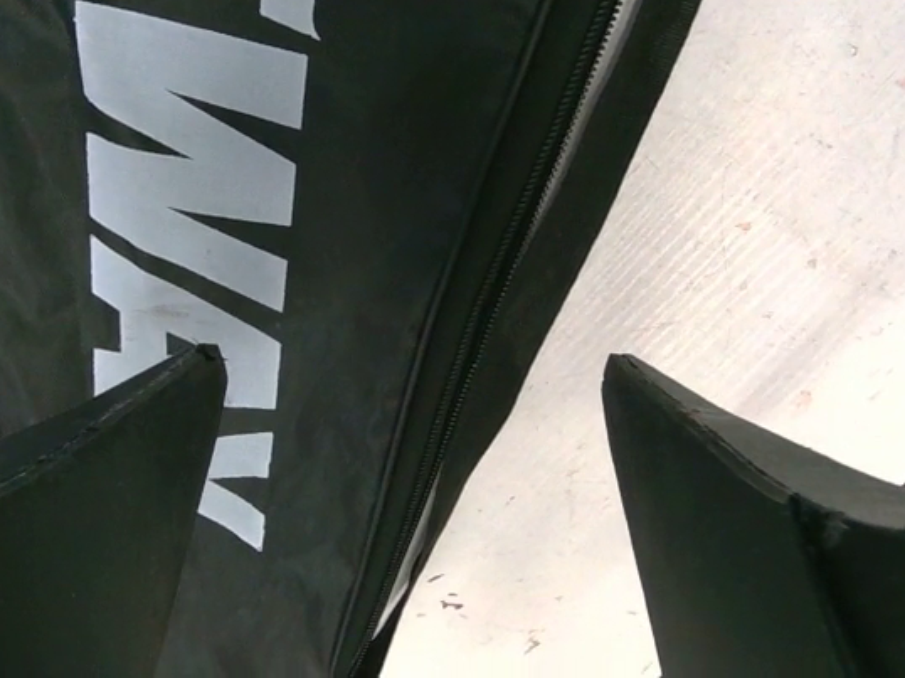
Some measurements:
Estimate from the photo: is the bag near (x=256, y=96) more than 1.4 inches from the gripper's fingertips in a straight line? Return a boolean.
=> true
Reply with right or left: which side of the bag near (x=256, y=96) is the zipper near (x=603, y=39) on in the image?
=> right
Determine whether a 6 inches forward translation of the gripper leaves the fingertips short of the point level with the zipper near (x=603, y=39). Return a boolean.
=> false
